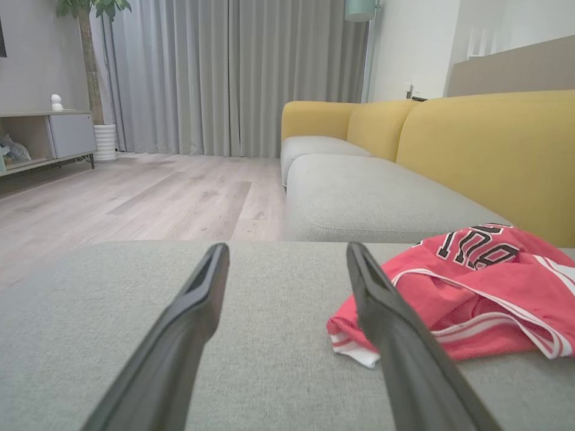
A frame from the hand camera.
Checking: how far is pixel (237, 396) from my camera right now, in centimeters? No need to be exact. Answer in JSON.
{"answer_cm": 21}
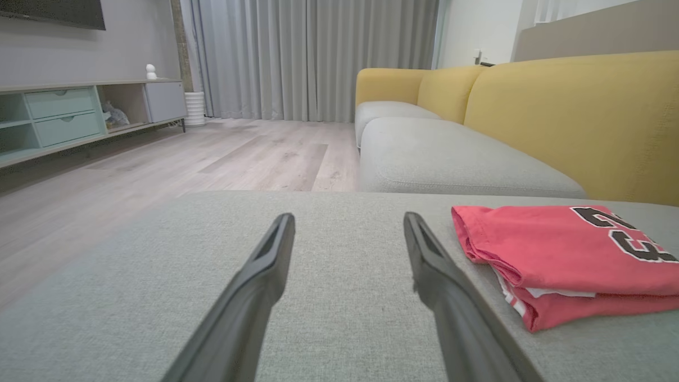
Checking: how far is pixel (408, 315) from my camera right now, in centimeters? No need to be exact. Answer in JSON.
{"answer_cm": 22}
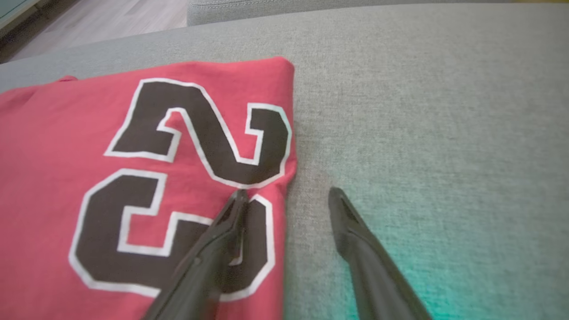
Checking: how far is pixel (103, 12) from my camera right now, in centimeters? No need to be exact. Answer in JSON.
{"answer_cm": 150}
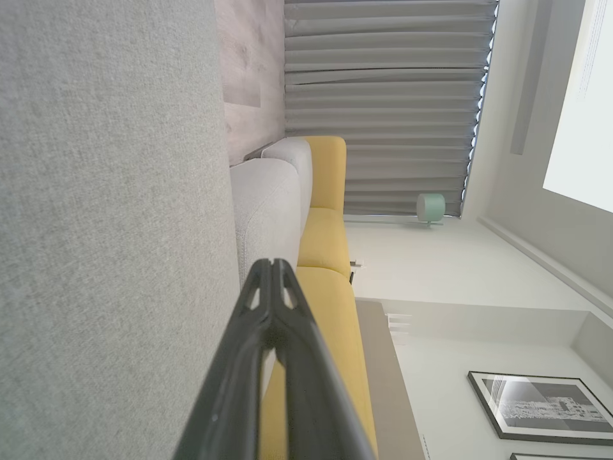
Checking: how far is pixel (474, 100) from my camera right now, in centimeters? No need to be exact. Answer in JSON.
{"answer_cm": 343}
